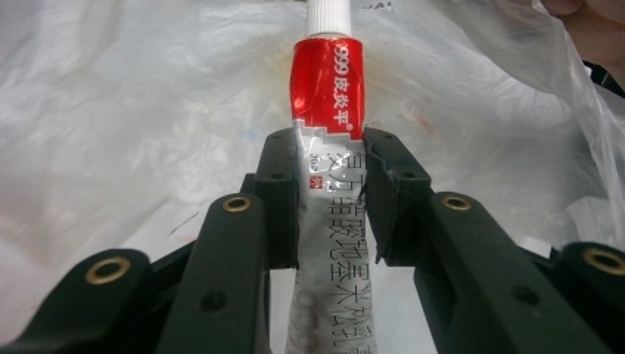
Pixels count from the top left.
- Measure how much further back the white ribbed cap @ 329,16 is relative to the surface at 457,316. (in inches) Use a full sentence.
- The difference in camera distance, the white ribbed cap @ 329,16 minus the surface at 457,316, is 1.1in.
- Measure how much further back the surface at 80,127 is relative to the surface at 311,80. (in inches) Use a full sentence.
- The difference in camera distance, the surface at 80,127 minus the surface at 311,80, is 5.7in.
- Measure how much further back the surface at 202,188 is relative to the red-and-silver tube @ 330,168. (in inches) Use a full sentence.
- The difference in camera distance, the surface at 202,188 minus the red-and-silver tube @ 330,168, is 4.7in.
